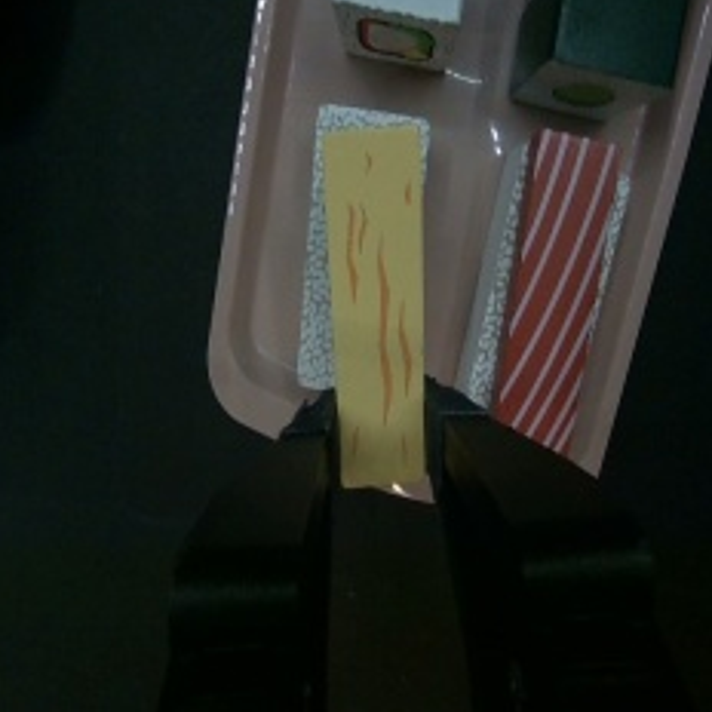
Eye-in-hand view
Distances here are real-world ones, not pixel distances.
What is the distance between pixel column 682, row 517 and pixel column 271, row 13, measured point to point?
17.1 centimeters
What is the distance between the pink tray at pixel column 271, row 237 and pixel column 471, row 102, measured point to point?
6.5 centimeters
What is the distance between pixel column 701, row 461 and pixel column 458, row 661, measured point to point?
9.4 centimeters
